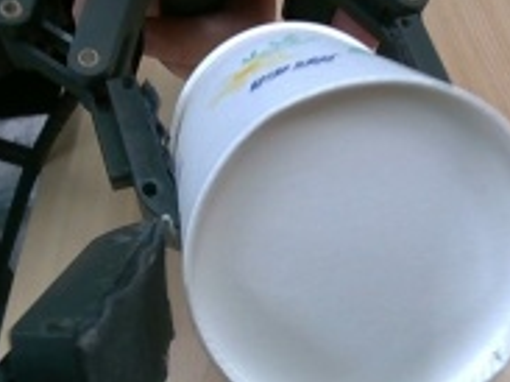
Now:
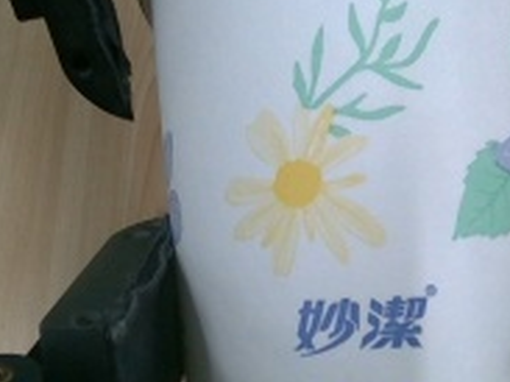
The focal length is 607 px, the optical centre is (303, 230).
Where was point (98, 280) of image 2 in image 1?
on the gripper
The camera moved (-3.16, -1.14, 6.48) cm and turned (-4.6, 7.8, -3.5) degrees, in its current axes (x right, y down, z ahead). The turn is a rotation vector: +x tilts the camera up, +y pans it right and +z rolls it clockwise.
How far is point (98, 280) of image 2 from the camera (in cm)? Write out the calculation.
Same point in image 1: it moves with the camera, so can't triangulate
Estimated depth ≈ 7.3 cm
